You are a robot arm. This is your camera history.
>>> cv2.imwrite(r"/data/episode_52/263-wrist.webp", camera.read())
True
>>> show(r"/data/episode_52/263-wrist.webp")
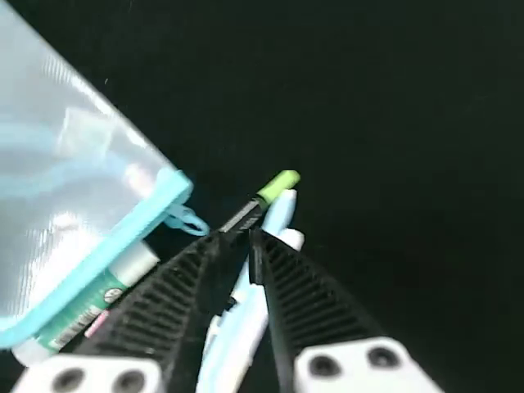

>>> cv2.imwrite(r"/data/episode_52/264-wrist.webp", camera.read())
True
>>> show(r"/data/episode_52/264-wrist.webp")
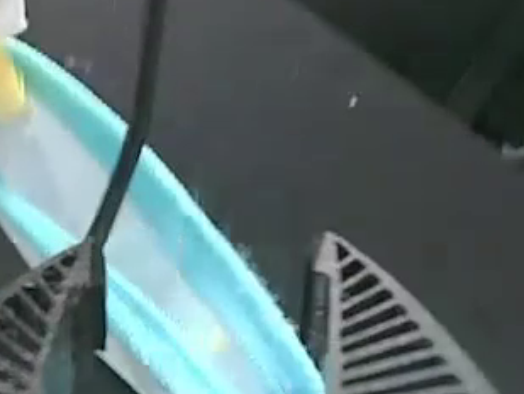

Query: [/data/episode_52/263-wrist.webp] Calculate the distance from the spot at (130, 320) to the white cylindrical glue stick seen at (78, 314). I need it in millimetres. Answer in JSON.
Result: {"answer_mm": 122}
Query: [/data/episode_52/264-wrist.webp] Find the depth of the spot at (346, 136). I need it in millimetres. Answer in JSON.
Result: {"answer_mm": 487}
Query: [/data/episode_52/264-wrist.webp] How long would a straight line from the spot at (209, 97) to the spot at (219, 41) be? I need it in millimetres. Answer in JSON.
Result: {"answer_mm": 57}
